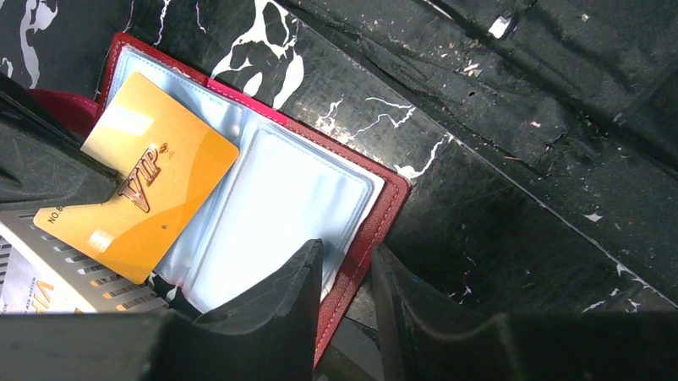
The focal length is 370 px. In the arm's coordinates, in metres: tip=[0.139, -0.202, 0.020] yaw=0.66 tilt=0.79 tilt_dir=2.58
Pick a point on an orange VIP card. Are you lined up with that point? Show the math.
Orange VIP card: at (150, 139)
Spot straight below the gripper: (346, 249)
Gap right in the image ≈ -0.085 m
Gap up in the image ≈ 0.044 m
Image right, in the arm's axes = (cos(yaw), sin(yaw)) = (cos(0.66), sin(0.66)) = (0.790, 0.613)
Image up, in the arm's axes = (-sin(yaw), cos(yaw)) = (-0.613, 0.790)
Move = gap right × image right + gap up × image up = -0.085 × (0.790, 0.613) + 0.044 × (-0.613, 0.790) = (-0.094, -0.017) m
New position = tip + move = (0.139, -0.202) + (-0.094, -0.017) = (0.045, -0.219) m
Distance to move = √((-0.094)² + (-0.017)²) = 0.096 m
Lined up (within 0.02 m)? 0.096 ≥ 0.02, so no
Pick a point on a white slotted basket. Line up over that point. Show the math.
White slotted basket: at (111, 293)
Spot straight below the gripper: (346, 249)
Gap right in the image ≈ -0.116 m
Gap up in the image ≈ -0.029 m
Image right, in the arm's axes = (cos(yaw), sin(yaw)) = (cos(0.66), sin(0.66)) = (0.790, 0.613)
Image up, in the arm's axes = (-sin(yaw), cos(yaw)) = (-0.613, 0.790)
Move = gap right × image right + gap up × image up = -0.116 × (0.790, 0.613) + (-0.029) × (-0.613, 0.790) = (-0.074, -0.094) m
New position = tip + move = (0.139, -0.202) + (-0.074, -0.094) = (0.065, -0.296) m
Distance to move = √((-0.074)² + (-0.094)²) = 0.120 m
Lined up before moving (within 0.02 m)? 0.120 ≥ 0.02, so no
